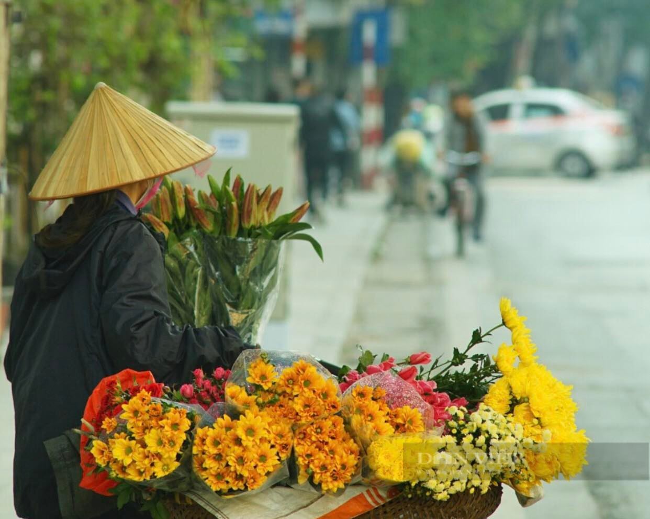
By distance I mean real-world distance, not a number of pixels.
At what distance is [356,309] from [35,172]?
275 centimetres

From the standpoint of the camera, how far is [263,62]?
60.9 metres

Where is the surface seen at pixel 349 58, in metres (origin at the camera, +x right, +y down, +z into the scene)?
(0.48, -3.85, 48.69)

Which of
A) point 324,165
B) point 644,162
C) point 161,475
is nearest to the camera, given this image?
point 161,475

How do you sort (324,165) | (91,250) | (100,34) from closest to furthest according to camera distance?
(91,250) → (100,34) → (324,165)

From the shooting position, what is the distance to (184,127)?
761 inches

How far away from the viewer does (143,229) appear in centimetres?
592

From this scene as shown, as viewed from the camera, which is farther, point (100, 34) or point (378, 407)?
point (100, 34)

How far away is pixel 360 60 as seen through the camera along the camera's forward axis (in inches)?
1599

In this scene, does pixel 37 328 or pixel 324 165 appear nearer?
pixel 37 328

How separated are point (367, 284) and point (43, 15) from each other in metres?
5.51

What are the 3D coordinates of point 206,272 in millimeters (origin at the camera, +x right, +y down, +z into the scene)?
(-327, 35, 7031)

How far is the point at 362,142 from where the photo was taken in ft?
143

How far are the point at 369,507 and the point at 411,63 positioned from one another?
5441 centimetres

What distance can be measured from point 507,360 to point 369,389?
46 centimetres

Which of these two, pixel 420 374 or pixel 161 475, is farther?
pixel 420 374

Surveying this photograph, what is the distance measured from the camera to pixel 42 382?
5801 mm

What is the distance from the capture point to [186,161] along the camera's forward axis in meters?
6.15

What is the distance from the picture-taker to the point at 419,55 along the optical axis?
59062 mm

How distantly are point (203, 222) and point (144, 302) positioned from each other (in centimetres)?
136

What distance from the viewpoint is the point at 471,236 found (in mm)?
29875

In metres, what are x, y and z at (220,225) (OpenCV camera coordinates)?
(-0.29, -0.09, 7.07)

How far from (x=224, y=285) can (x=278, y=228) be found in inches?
8.9
